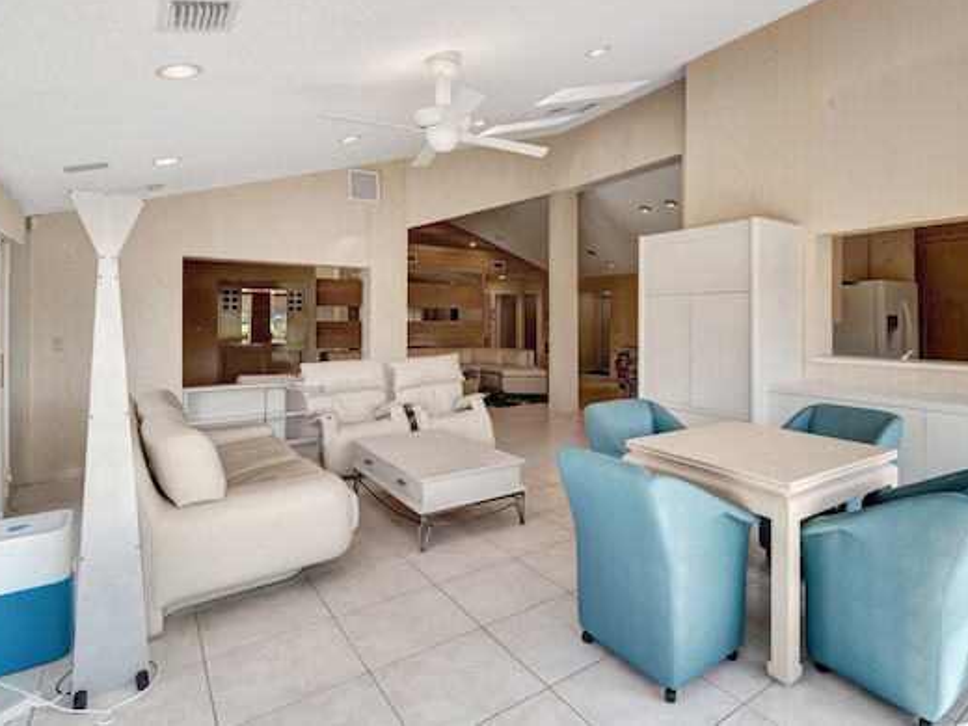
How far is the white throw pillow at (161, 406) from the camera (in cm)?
380.3
